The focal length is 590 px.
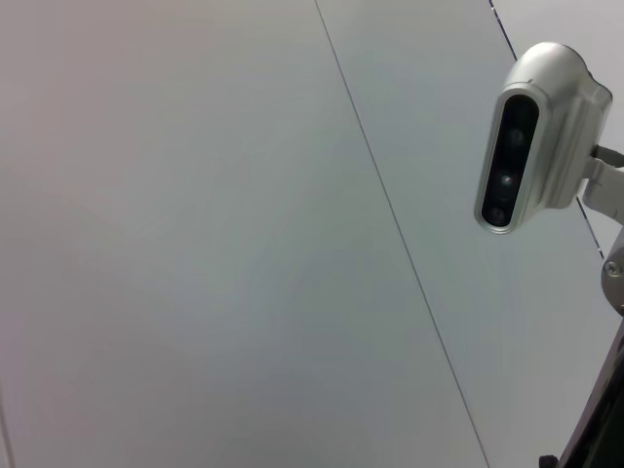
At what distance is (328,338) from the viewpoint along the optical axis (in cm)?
48.4

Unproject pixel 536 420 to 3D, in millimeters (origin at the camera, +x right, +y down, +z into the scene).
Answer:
(228, 182, 592)

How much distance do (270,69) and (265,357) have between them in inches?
10.92

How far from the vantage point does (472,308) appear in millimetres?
601

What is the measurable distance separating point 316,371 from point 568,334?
1.186 feet

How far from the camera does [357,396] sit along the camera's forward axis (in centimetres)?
47.9

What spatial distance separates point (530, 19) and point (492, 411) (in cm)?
55.4

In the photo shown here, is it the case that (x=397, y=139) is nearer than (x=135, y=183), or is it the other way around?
(x=135, y=183)

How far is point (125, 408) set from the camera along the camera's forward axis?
376 millimetres

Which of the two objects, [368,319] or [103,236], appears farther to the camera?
[368,319]

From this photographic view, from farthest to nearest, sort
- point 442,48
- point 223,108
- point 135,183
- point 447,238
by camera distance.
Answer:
point 442,48 → point 447,238 → point 223,108 → point 135,183

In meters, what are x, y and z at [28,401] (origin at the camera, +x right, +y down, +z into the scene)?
(-0.161, 0.096, 0.349)

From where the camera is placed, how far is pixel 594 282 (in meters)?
0.755

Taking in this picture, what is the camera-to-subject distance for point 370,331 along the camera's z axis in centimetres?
51.2

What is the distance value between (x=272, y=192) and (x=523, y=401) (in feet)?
1.068

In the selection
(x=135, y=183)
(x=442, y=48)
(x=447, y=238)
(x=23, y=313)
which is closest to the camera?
(x=23, y=313)

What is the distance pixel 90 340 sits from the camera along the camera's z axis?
0.380 meters

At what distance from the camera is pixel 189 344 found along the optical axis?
41.5 cm

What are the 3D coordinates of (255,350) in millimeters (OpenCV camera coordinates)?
(-37, 85, 442)

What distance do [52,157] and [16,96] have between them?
50mm

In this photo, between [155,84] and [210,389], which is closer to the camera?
[210,389]

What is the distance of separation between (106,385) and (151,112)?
214 millimetres

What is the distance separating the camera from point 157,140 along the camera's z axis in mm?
464
